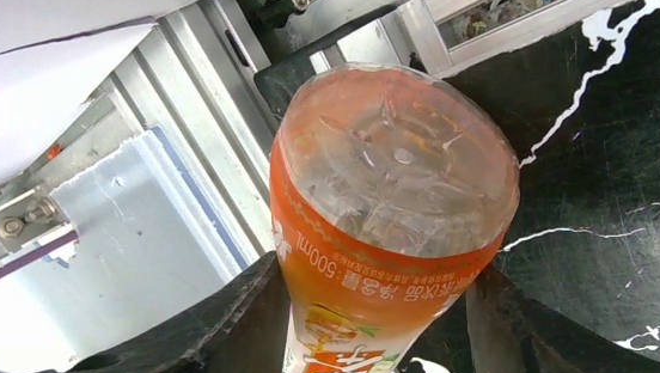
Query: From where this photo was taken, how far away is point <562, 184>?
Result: about 0.141 m
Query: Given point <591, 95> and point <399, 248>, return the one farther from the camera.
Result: point <591, 95>
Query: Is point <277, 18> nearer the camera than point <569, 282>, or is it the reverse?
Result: point <569, 282>
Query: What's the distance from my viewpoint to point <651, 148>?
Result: about 0.121 m
